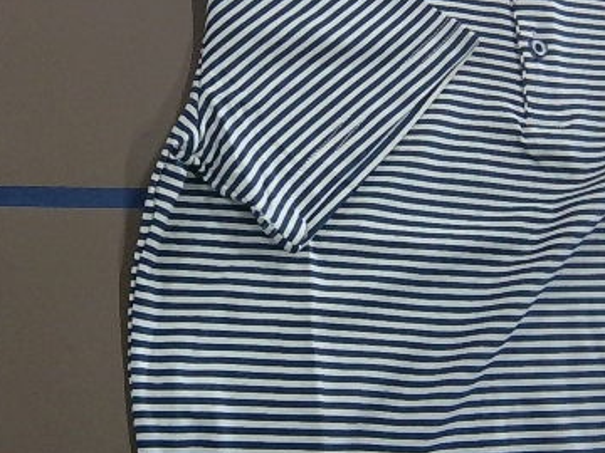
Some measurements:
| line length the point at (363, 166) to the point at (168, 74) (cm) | 11.0 |
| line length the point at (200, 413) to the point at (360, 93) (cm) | 18.4 |
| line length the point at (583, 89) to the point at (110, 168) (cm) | 26.8 |
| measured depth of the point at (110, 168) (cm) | 37.0 |
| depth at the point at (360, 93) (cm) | 41.6 |
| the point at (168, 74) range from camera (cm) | 38.9 |
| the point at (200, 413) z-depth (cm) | 35.6 |
